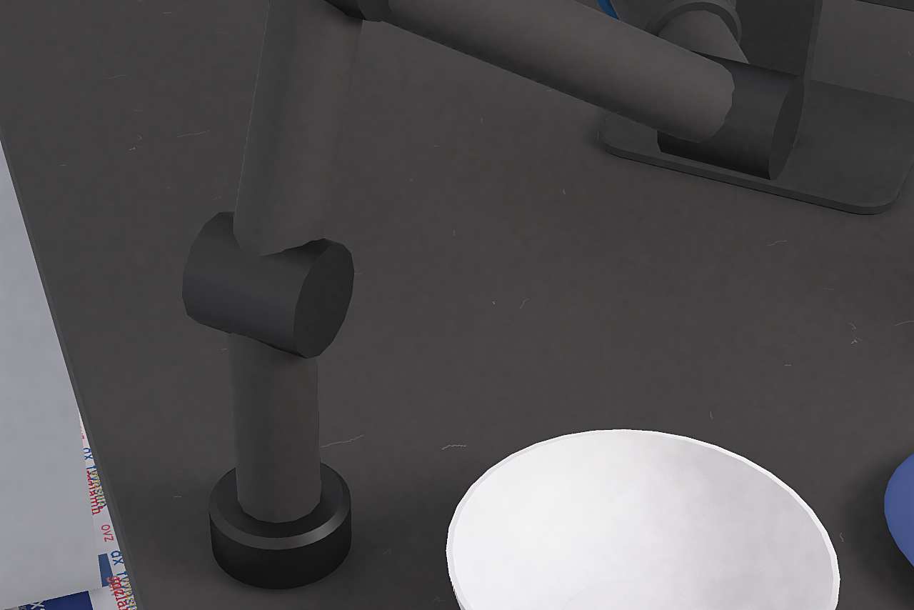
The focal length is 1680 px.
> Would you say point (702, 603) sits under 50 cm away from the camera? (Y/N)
N.
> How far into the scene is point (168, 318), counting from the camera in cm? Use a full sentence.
From the viewpoint of this photo, point (168, 318) is 104.0 cm away.
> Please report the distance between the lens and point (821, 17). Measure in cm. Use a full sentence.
Seen from the camera, point (821, 17) lies at a depth of 142.2 cm.
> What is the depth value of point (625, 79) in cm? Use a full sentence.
In camera coordinates, point (625, 79) has a depth of 80.6 cm.
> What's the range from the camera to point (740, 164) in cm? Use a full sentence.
Relative to the camera, point (740, 164) sits at a depth of 85.0 cm.
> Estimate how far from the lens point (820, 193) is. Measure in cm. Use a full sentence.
The distance between the lens and point (820, 193) is 116.3 cm.
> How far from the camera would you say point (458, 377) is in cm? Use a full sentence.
The camera sees point (458, 377) at a depth of 99.7 cm.
